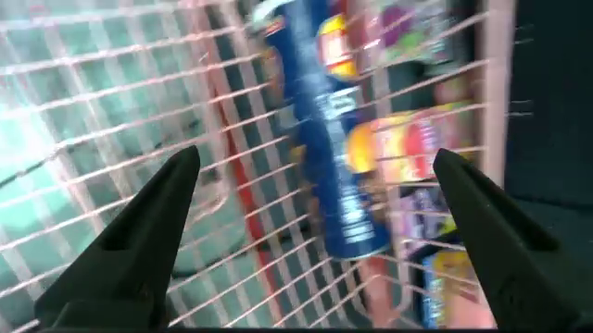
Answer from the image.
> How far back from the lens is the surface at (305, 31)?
21.5 cm
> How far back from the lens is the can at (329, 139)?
23.0 cm
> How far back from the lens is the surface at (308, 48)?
21.7 cm
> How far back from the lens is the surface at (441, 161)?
12.3 cm
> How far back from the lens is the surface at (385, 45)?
39.0 cm
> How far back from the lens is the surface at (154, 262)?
8.8 cm
